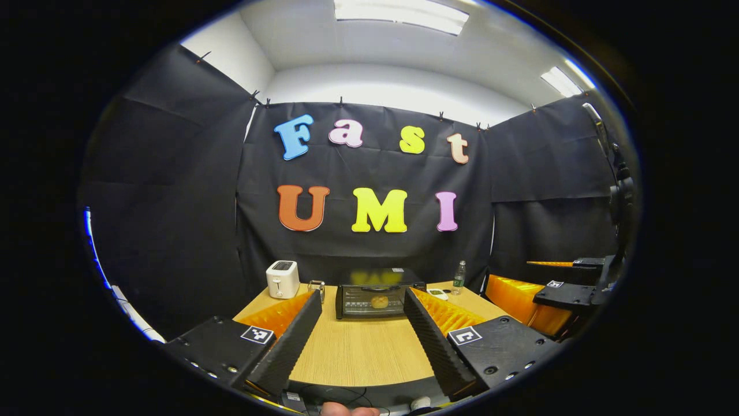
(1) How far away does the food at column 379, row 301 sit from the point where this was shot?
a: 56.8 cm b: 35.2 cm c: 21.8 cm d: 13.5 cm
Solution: a
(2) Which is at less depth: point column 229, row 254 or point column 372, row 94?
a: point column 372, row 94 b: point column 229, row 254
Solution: b
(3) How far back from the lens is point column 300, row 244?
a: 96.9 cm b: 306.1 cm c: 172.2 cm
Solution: a
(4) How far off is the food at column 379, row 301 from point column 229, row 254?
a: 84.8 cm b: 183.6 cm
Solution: a
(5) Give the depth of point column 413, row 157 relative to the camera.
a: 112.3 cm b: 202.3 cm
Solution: a
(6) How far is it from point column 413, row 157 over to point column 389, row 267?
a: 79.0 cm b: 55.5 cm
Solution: a
